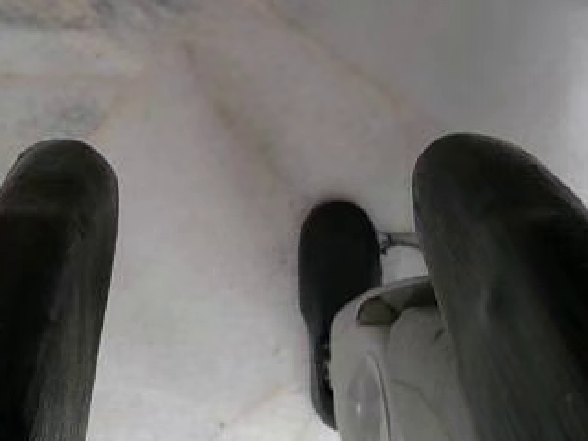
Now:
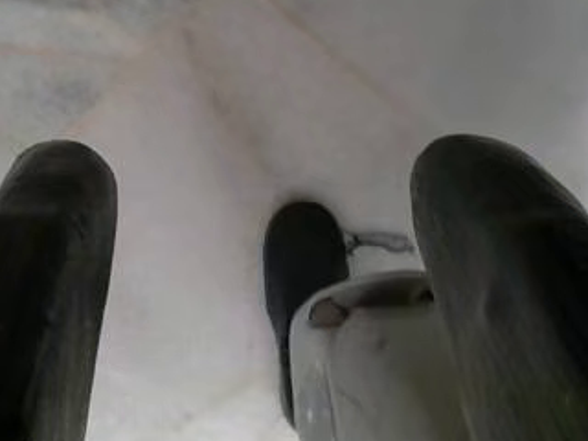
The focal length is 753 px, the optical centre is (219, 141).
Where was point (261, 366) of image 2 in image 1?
[289, 369]
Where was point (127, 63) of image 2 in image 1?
[130, 81]
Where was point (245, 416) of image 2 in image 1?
[279, 418]
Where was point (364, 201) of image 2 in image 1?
[376, 198]
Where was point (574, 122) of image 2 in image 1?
[572, 103]
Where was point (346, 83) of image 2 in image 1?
[349, 84]
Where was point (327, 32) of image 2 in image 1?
[327, 34]
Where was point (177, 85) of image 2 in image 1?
[181, 99]
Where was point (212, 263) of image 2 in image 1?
[232, 273]
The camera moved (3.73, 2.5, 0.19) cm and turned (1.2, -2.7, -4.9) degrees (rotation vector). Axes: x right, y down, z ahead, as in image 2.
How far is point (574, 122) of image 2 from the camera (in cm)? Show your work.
Match in image 1: (572, 103)
Lens distortion: small
Corrected for the turn = (572, 103) rotated by (-1.2, 2.7, 4.9) degrees = (617, 151)
Disparity in x = 617 - 574 = 43 px
Pixels from centre = 617 - 219 = 398 px
Depth = (focal length × move right - pixels from centre × move ahead) / disparity = (753 × 3.73 - 398 × 0.19) / 43 = (2808.69 - 75.62) / 43 = 2733.07 / 43 = 63.6 cm
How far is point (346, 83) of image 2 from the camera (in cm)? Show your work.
Match in image 1: (349, 84)
Lens distortion: small
Corrected for the turn = (349, 84) rotated by (-1.2, 2.7, 4.9) degrees = (389, 112)
Disparity in x = 389 - 346 = 43 px
Pixels from centre = 389 - 219 = 170 px
Depth = (focal length × move right - pixels from centre × move ahead) / disparity = (753 × 3.73 - 170 × 0.19) / 43 = (2808.69 - 32.3) / 43 = 2776.39 / 43 = 64.6 cm
